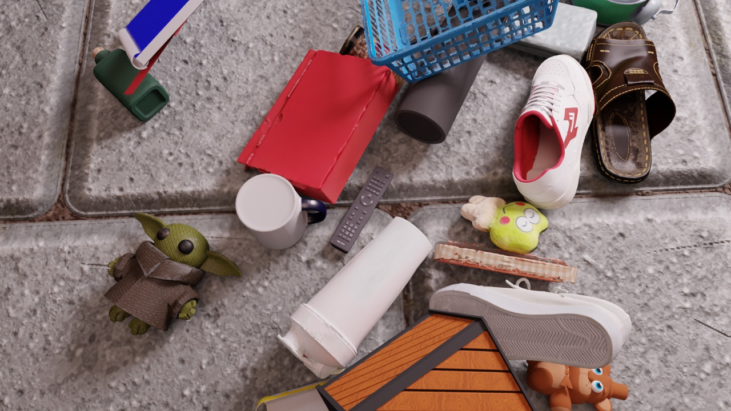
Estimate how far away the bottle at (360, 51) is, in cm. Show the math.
Opposite edges: (342, 44), (406, 83)
Real size across the view ≈ 11.1 cm
Size in pixels = sqrt((406 - 342)^2 + (83 - 44)^2) = 75 px
Focal length ≈ 520 px
Distance = focal length * real size / size in pixels = 520 * 11.1 / 75 = 77.0 cm
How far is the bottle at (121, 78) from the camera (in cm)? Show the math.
Opposite edges: (95, 48), (160, 110)
Real size across the view ≈ 13.7 cm
Size in pixels = sqrt((160 - 95)^2 + (110 - 48)^2) = 90 px
Distance = focal length * real size / size in pixels = 520 * 13.7 / 90 = 79.2 cm
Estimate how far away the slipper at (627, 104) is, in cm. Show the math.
Opposite edges: (620, 22), (641, 181)
Real size across the view ≈ 23.4 cm
Size in pixels = sqrt((641 - 620)^2 + (181 - 22)^2) = 160 px
Distance = focal length * real size / size in pixels = 520 * 23.4 / 160 = 76.0 cm
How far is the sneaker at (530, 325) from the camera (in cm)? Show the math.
Opposite edges: (428, 309), (628, 335)
Real size across the view ≈ 24.4 cm
Size in pixels = sqrt((628 - 428)^2 + (335 - 309)^2) = 202 px
Distance = focal length * real size / size in pixels = 520 * 24.4 / 202 = 62.8 cm
